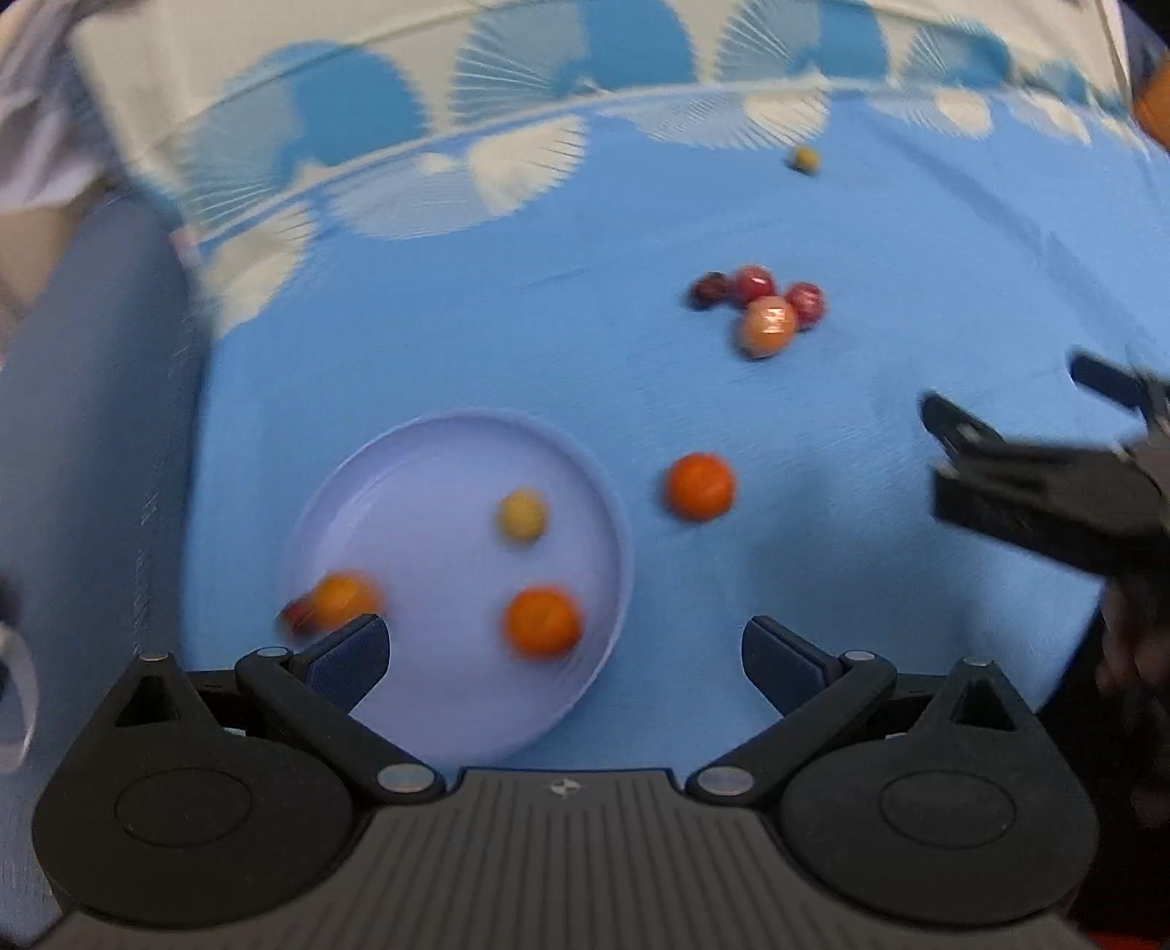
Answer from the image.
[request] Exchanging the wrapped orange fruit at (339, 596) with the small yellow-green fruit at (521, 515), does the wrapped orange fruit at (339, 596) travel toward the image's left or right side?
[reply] right
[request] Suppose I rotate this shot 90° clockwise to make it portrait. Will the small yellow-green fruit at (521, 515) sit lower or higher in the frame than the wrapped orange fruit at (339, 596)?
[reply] lower
